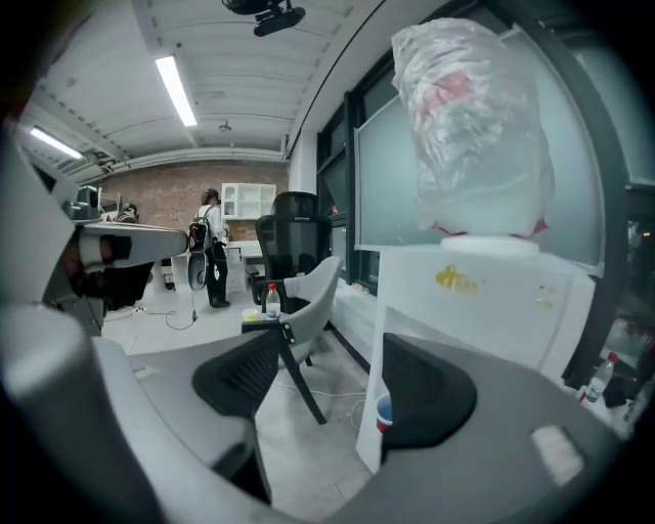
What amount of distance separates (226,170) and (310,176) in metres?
1.901

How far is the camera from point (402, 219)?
101.1cm

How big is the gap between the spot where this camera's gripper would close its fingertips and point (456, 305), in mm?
170

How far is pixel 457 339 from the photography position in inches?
5.91

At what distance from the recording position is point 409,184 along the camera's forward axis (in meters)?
0.914

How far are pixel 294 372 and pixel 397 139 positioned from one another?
58.99 inches

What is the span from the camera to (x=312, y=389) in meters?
0.747

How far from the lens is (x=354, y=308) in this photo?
1.049 meters

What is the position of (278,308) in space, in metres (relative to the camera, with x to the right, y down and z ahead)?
(-0.238, 0.229, 0.672)

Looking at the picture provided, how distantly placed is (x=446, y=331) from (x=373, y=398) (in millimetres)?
290

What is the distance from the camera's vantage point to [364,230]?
1418 mm

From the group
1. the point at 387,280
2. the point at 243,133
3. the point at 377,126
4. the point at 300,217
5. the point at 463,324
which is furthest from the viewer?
the point at 243,133

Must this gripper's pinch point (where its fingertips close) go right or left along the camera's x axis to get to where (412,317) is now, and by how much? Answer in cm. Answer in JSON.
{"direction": "right", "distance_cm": 13.7}

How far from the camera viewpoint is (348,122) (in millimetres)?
1301

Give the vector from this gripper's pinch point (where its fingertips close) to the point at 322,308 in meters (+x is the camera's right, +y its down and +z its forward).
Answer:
(-0.020, 0.122, 0.422)

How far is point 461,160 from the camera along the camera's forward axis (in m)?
0.165

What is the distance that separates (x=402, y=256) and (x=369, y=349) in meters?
0.873

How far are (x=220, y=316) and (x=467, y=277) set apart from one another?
7.205 ft

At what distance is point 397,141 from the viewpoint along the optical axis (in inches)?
36.61

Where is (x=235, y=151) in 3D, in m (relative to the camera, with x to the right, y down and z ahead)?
(-1.757, -1.992, 2.254)

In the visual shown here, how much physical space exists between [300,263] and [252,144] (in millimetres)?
3160

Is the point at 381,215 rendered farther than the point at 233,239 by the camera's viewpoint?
No

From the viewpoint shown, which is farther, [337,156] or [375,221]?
[337,156]

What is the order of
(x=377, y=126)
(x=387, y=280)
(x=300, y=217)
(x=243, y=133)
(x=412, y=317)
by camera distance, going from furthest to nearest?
(x=243, y=133), (x=377, y=126), (x=300, y=217), (x=387, y=280), (x=412, y=317)

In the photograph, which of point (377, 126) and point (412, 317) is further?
point (377, 126)

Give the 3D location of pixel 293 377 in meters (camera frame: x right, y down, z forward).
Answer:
(-0.128, 0.405, 0.444)

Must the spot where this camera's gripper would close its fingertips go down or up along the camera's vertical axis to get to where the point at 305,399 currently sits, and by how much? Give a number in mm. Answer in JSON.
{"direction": "down", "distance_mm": 497}
